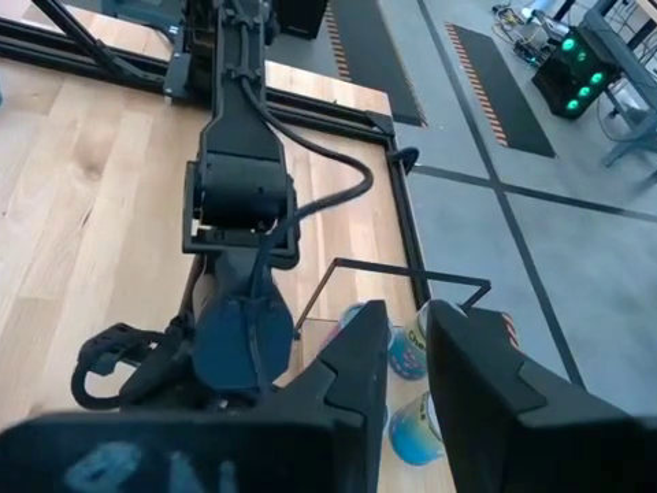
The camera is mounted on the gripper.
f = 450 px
Guess how far the point at (316,158) is from the lens.
83 cm
Quick one: the point at (23,56) or the point at (642,254), which is farther out from the camera?
the point at (642,254)
Now determine: the point at (163,326) or the point at (642,175), which is farther from the camera?
the point at (642,175)
how far away is the point at (446,111) from the camera in this shot
278 cm
Quick one: depth of the point at (570,289)?
214 cm
